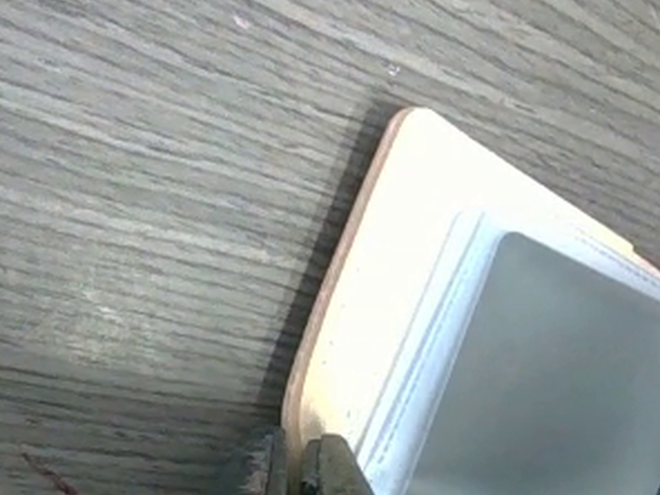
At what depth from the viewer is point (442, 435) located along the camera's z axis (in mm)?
163

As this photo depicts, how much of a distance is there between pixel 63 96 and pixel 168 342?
3.7 centimetres

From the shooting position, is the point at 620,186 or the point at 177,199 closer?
the point at 177,199

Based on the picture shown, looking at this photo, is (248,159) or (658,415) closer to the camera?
(248,159)

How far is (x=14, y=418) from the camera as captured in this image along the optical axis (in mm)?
124

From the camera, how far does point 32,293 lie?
0.124 m

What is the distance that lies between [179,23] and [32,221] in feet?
0.109

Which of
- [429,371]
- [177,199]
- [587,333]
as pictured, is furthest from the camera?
[587,333]

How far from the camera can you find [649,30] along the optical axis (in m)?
0.192

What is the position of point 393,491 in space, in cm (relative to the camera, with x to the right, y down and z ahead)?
(1.1, 4.1, 15.8)

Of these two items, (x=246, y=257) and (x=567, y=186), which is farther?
(x=567, y=186)

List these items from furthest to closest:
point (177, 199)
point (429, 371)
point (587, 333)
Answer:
1. point (587, 333)
2. point (429, 371)
3. point (177, 199)

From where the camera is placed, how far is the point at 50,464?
12.7cm

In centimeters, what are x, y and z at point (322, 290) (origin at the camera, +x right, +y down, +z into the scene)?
(-0.1, 0.7, 15.0)

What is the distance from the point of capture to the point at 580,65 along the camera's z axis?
181 mm

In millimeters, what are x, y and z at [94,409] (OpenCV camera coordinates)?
(-32, 22, 131)

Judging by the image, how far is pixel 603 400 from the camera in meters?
0.185

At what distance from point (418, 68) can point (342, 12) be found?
17mm

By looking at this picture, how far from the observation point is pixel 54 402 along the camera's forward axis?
0.417ft

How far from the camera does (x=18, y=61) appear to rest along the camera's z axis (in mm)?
120

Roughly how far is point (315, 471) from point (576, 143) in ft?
0.299

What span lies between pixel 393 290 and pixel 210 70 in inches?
1.78
